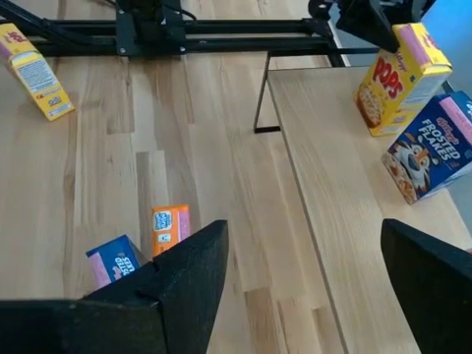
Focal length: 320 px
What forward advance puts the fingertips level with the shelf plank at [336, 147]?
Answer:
0.306 meters
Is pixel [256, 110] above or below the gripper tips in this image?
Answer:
above
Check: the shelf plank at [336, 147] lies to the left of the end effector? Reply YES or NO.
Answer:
NO
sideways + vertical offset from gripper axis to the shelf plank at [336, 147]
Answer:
right 0.065 meters, down 0.054 meters
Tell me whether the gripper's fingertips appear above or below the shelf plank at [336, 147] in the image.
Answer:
below
